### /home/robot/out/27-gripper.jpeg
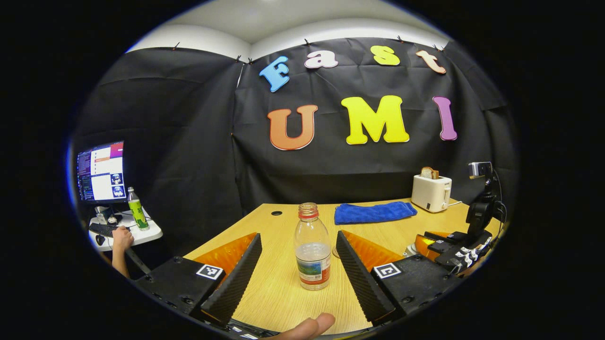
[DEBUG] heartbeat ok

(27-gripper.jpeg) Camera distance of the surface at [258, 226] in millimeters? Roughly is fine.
Looks like 519 millimeters.

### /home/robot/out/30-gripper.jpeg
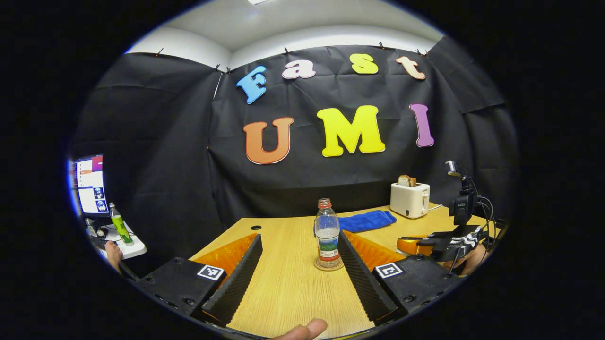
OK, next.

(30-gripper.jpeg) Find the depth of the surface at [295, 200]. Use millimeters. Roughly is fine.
The surface at [295, 200] sits about 745 millimeters away.

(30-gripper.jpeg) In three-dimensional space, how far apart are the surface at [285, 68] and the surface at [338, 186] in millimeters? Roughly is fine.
My estimate is 927 millimeters.

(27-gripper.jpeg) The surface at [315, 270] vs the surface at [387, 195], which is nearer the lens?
Going with the surface at [315, 270].

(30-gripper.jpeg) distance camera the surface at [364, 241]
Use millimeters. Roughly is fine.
117 millimeters or so.

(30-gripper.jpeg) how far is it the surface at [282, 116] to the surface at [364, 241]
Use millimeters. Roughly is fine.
It comes to 793 millimeters.

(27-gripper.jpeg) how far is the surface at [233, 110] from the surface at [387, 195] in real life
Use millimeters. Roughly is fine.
Roughly 1097 millimeters in a straight line.

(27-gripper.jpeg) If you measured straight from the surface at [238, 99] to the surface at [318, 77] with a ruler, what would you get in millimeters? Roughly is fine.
Roughly 556 millimeters in a straight line.

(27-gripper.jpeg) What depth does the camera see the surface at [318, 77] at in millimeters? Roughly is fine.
719 millimeters from the camera.

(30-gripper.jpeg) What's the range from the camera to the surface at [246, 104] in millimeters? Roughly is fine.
It's roughly 808 millimeters from the lens.

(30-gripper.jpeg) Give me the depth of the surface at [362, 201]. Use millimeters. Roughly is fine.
Maybe 713 millimeters.

